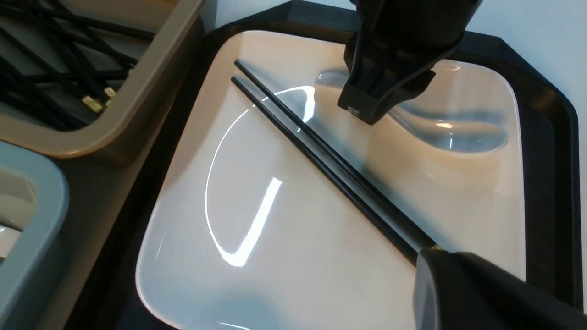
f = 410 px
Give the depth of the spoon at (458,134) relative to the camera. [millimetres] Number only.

311

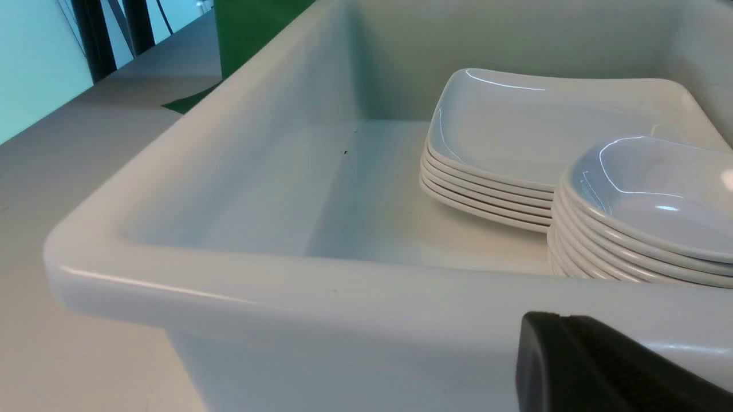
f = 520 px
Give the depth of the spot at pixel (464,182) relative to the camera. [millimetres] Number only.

390

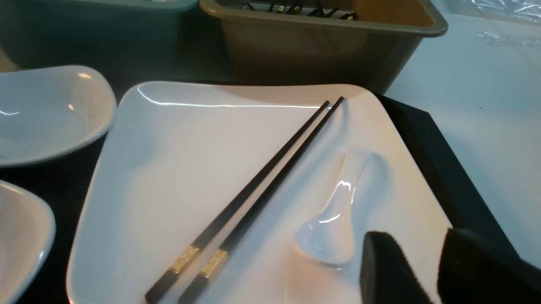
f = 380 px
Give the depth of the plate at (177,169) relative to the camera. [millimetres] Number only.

292

